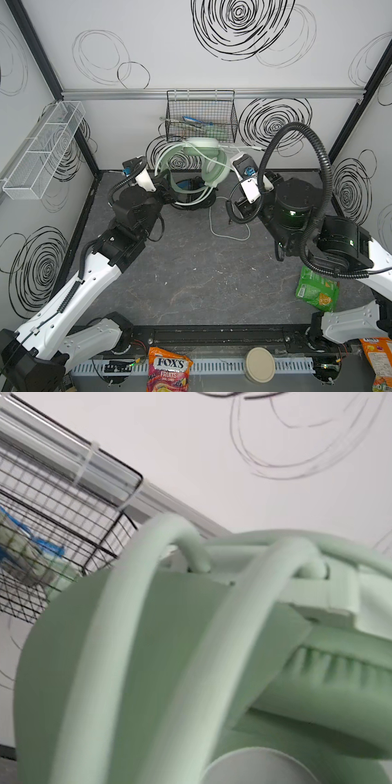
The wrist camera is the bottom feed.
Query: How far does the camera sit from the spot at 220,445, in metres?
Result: about 0.592 metres
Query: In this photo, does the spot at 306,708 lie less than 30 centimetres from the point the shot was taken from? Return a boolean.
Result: true
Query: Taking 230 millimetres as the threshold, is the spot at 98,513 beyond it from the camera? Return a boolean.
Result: true
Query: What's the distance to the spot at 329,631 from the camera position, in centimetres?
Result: about 13.7 centimetres
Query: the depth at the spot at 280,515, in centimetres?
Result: about 69.7 centimetres
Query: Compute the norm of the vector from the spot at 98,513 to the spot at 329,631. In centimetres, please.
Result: about 42.9 centimetres
